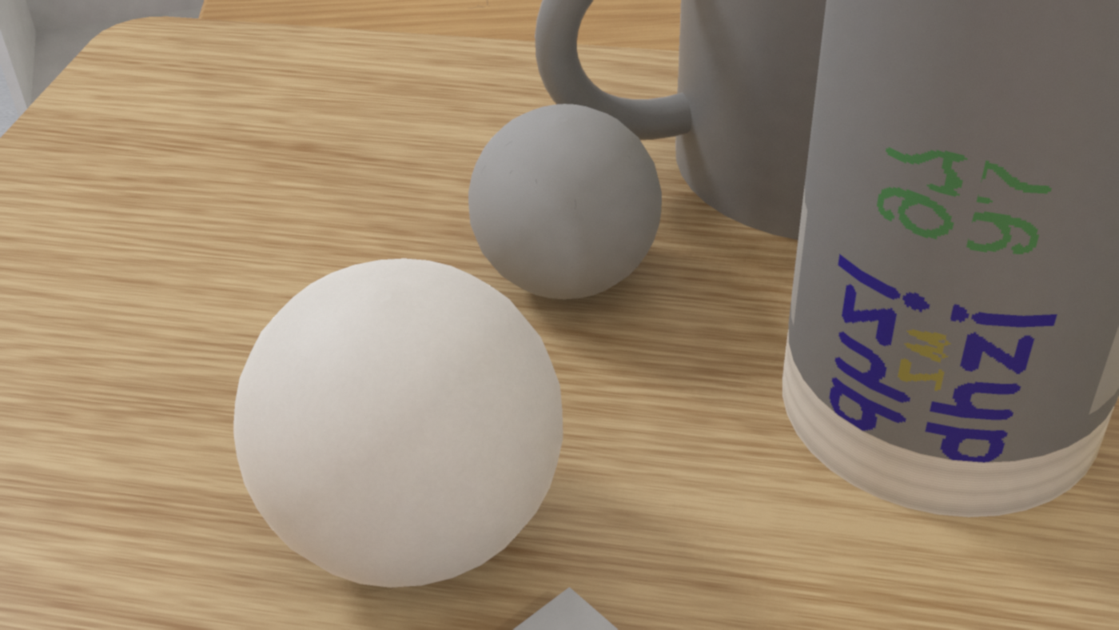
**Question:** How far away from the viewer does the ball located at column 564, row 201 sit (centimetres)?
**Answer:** 26.6 centimeters

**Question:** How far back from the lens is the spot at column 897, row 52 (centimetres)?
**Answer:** 19.3 centimeters

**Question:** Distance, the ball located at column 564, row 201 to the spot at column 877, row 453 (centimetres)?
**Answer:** 8.0 centimeters

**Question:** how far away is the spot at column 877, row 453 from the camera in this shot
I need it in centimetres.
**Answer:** 24.1 centimeters

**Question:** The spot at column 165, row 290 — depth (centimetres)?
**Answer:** 30.1 centimeters

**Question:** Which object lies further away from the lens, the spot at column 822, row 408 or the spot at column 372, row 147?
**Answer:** The spot at column 372, row 147

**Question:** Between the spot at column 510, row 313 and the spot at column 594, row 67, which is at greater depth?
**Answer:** The spot at column 594, row 67

